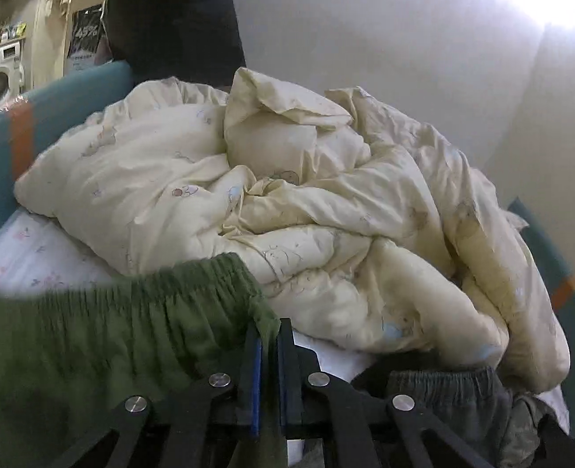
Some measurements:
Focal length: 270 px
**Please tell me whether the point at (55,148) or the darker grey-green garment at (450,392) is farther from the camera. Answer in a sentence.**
That would be the point at (55,148).

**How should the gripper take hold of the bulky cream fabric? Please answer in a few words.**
Pinch a raised fold firmly.

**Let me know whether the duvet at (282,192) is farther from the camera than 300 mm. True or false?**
True.

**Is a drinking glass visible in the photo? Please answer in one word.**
No

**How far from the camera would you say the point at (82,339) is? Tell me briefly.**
Somewhere near 124 mm.

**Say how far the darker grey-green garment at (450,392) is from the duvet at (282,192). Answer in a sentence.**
The distance is about 348 mm.

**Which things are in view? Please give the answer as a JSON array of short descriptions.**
["crumpled cream fabric", "green fabric", "dark grey fabric", "black gripper fingers", "pale wall", "teal surface"]

